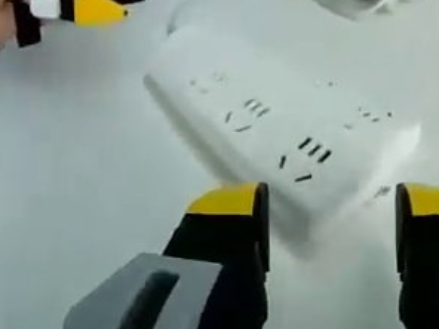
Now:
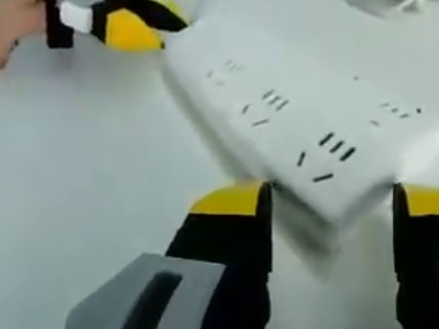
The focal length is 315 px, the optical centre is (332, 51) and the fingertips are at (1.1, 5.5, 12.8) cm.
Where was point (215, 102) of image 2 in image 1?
[199, 110]
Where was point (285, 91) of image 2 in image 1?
[266, 99]
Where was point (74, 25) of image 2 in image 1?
[44, 14]
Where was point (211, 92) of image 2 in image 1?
[195, 100]
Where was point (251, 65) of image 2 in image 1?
[232, 74]
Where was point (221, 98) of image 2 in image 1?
[205, 105]
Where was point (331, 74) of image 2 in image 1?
[306, 81]
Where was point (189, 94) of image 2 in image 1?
[172, 101]
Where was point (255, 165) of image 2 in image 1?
[240, 168]
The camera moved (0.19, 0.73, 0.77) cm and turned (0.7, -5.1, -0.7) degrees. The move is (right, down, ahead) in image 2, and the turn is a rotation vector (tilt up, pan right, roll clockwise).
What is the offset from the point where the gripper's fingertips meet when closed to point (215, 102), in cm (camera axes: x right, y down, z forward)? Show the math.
In image 1: (199, 110)
Lens distortion: too large to triangulate
Depth ≈ 16.4 cm
Right of the camera ≈ -6.5 cm
Down from the camera ≈ 2.8 cm
Offset = (right, down, depth) - fingertips = (-6.5, 2.8, 16.4) - (1.1, 5.5, 12.8) = (-7.6, -2.7, 3.6) cm
Would closing now pinch that exact spot? no
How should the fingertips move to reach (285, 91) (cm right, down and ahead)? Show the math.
In image 1: (266, 99)
Lens distortion: too large to triangulate
Depth ≈ 15.9 cm
Right of the camera = (x - centre x) * depth / focal length = (285 - 332) * 15.9 / 315 = -2.4 cm
Down from the camera = (y - centre y) * depth / focal length = (91 - 51) * 15.9 / 315 = 2.0 cm
Offset = (right, down, depth) - fingertips = (-2.4, 2.0, 15.9) - (1.1, 5.5, 12.8) = (-3.5, -3.5, 3.1) cm
Would closing now pinch that exact spot? no
